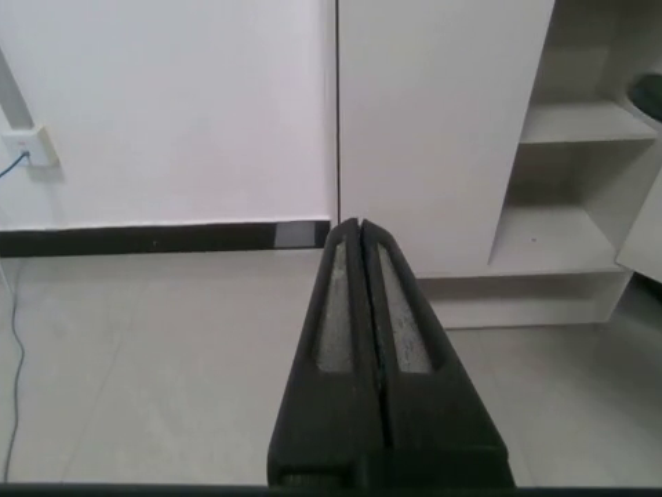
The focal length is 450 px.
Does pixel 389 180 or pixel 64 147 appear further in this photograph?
pixel 64 147

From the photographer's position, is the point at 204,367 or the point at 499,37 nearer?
the point at 499,37

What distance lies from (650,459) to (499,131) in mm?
457

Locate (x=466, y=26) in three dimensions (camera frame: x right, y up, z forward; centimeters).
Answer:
(13.2, 21.6, 44.5)

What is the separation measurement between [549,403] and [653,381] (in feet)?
0.559

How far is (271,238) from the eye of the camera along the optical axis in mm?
845

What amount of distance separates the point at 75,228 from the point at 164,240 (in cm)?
16.4

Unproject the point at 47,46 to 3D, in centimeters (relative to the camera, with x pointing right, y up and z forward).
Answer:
(-41.0, 29.3, 65.0)

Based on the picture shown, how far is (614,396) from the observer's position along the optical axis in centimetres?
64.8

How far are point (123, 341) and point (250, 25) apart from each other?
0.516 m

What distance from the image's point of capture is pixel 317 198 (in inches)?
31.91

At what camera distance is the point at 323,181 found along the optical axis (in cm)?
79.1

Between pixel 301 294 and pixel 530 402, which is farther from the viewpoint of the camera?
pixel 301 294

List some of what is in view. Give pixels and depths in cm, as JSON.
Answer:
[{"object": "floor", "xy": [131, 373], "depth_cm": 67.0}]

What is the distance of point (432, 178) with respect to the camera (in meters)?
0.547

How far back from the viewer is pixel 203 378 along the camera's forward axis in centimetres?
66.3

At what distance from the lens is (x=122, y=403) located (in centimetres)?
63.5

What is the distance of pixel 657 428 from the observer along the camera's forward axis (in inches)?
24.01
